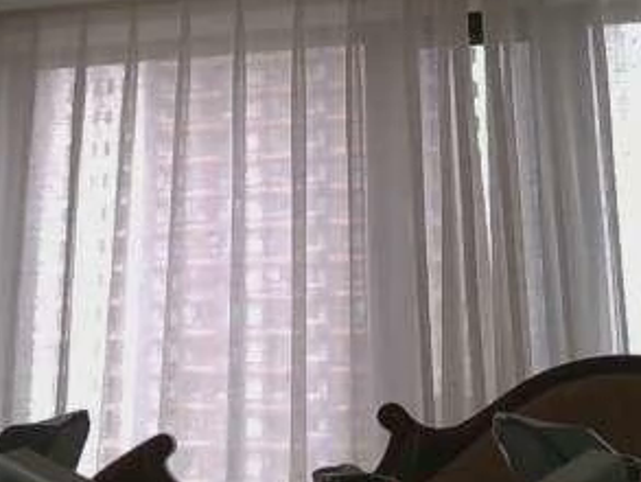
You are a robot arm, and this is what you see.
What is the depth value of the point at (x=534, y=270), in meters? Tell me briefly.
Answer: 2.56 meters from the camera.
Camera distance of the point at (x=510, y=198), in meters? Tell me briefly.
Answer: Maybe 2.60 meters.
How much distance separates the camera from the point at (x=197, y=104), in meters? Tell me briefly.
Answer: 2.80 meters from the camera.
